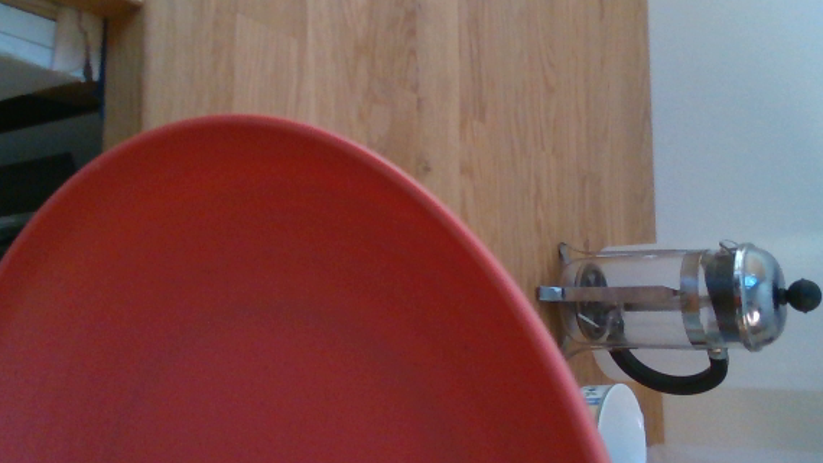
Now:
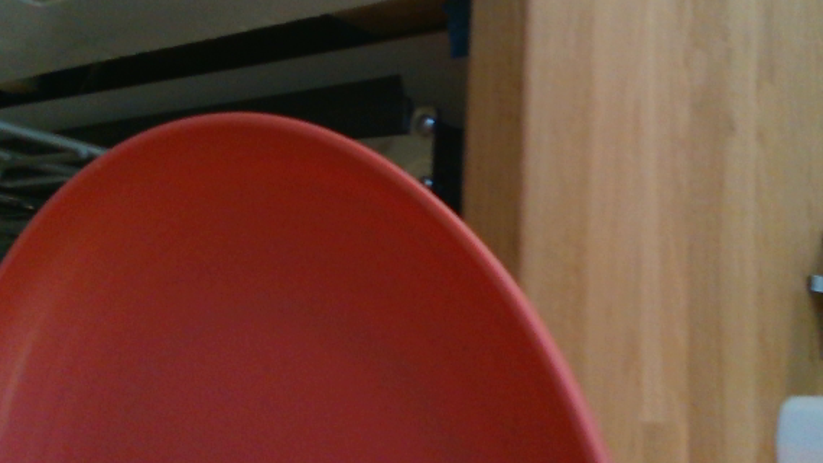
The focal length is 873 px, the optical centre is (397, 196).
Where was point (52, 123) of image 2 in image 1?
out of view
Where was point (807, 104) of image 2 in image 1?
[533, 132]
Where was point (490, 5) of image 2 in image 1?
[117, 95]
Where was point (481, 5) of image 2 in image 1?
[111, 94]
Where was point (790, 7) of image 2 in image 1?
[506, 48]
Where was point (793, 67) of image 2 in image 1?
[512, 101]
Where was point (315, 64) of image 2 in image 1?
[13, 137]
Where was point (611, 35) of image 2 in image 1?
[257, 108]
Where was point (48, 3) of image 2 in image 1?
out of view
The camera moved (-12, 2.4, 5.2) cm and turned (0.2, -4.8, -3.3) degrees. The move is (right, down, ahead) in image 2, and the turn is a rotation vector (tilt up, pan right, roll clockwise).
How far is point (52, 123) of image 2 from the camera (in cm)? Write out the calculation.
Same point in image 1: out of view, so can't triangulate
Depth ≈ 56.1 cm
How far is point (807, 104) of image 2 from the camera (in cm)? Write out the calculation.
Same point in image 1: (533, 132)
Lens distortion: small
With the camera's turn undone = (533, 132) rotated by (-0.2, 4.8, 3.3) degrees = (612, 144)
Parallax in x = 612 - 807 = -195 px
Pixels from centre = 612 - 397 = 215 px
Depth = (focal length · move right - pixels from centre · move ahead) / parallax = (873 · (-12) - 215 · 5.2) / (-195) = (-10476 - 1118) / (-195) = -11594 / (-195) = 59.5 cm
